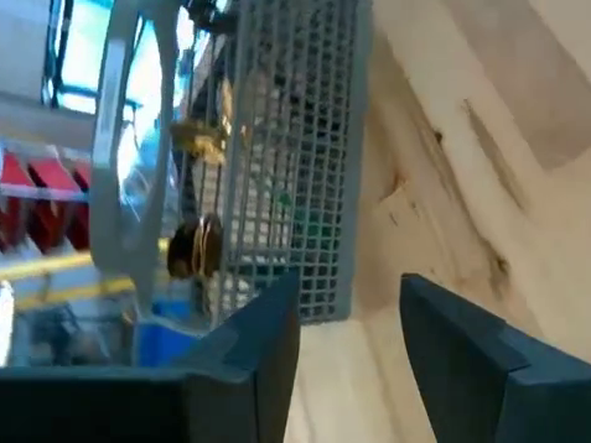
In the approach direction, what's the distance between the fingertips and the basket at column 283, row 147 (cm)? Format: JSON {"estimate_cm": 22.8}
how far should the hand go to the side and up or down to be in front of the basket at column 283, row 147
Answer in cm. Format: JSON Positive means right and up. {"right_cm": -3.4, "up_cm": 0.5}
